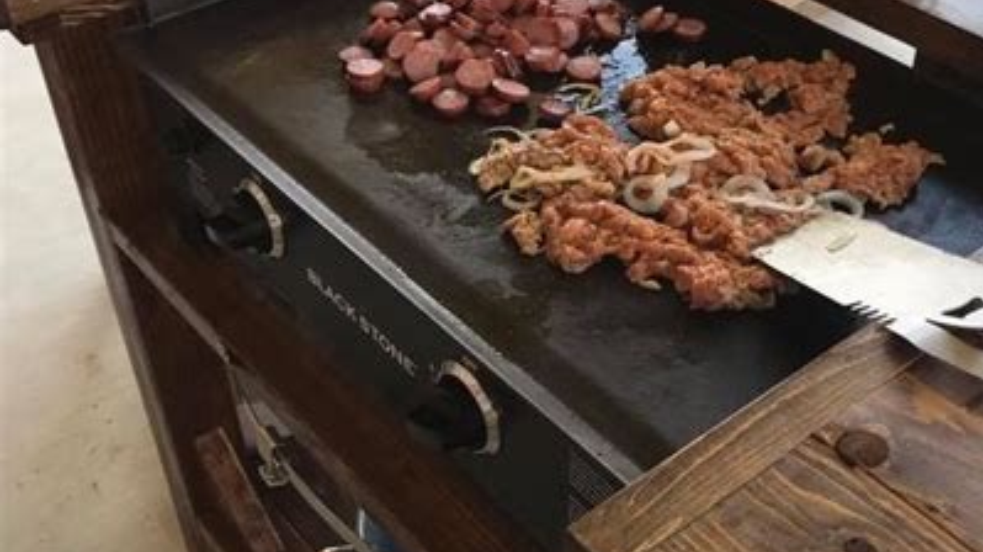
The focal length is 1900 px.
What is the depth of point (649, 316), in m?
1.27
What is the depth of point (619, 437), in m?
1.19
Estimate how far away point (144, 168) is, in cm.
171.3
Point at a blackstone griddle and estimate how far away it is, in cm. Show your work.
Pixel: (449, 252)
Edges: (153, 97), (966, 252)
Apparent span = √((966 − 153)² + (252 − 97)²) = 828 px
Actual span ≈ 60.5 cm
Depth = focal length × actual span / apparent span = 1900 × 60.5 / 828 = 138.8 cm
